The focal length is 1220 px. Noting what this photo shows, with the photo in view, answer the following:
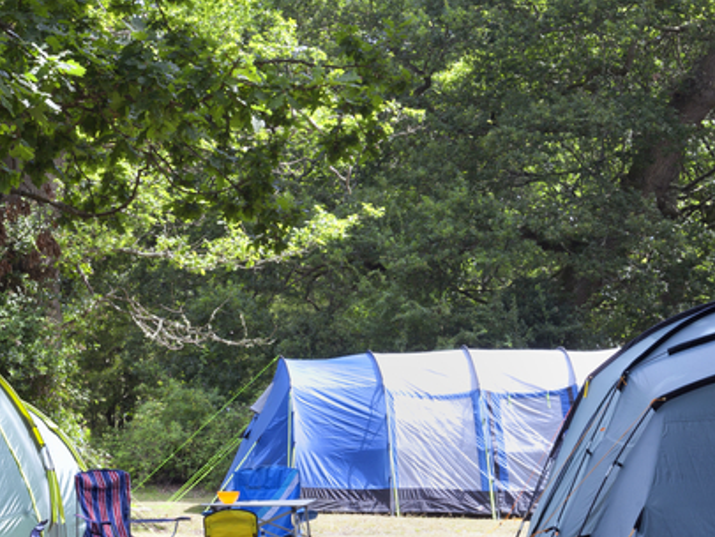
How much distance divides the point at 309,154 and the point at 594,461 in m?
12.6

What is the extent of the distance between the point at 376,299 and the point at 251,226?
53.6ft

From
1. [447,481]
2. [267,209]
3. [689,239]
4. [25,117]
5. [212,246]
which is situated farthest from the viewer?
[689,239]

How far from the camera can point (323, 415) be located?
51.8 ft

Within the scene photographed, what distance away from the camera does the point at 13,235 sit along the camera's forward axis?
16.3m

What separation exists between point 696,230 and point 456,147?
175 inches

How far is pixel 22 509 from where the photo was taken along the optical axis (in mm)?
9983

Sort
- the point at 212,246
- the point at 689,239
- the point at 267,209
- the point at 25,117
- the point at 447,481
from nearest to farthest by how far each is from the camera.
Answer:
the point at 25,117 < the point at 267,209 < the point at 447,481 < the point at 212,246 < the point at 689,239

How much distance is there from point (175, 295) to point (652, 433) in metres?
17.7

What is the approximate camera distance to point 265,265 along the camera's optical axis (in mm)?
22862

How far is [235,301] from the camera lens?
23530 millimetres

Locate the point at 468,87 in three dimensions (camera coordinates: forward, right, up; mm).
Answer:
(22045, 1968, 3218)

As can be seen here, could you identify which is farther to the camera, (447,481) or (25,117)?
(447,481)

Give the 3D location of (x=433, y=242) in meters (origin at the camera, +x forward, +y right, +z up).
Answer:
(22.01, 1.35, 0.45)

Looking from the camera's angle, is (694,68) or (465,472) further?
(694,68)

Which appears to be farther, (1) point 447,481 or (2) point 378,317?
(2) point 378,317

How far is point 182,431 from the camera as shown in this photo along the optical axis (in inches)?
781

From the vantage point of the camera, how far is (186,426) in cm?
2057

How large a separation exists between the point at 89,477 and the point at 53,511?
1202mm

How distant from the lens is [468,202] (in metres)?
21.6

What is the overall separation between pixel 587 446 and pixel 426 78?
1457cm

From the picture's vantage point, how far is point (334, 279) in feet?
78.5

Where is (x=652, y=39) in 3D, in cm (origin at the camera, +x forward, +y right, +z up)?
(2097, 494, 383)
